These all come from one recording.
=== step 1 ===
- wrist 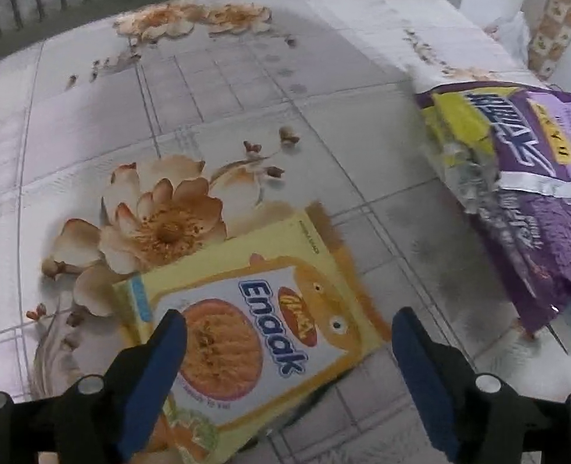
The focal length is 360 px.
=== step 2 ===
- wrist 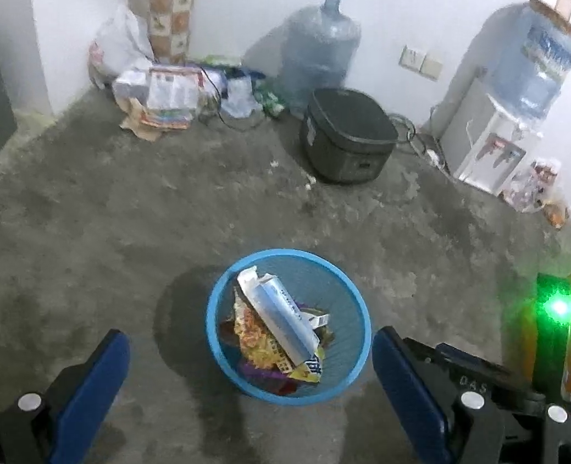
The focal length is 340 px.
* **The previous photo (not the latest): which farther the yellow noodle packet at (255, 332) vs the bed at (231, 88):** bed
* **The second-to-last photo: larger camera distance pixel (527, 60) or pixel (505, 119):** pixel (527, 60)
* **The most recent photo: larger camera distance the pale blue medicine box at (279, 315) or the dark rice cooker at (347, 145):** dark rice cooker
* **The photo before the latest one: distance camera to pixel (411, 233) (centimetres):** 18.6
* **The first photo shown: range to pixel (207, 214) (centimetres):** 18.4
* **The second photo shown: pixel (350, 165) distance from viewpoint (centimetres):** 92.0
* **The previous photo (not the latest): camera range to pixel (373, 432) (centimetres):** 12.7
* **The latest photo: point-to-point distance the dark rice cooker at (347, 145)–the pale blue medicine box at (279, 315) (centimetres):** 55.3
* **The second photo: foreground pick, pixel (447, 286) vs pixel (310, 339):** pixel (310, 339)
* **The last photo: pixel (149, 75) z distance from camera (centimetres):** 99.6
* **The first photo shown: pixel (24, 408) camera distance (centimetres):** 6.3
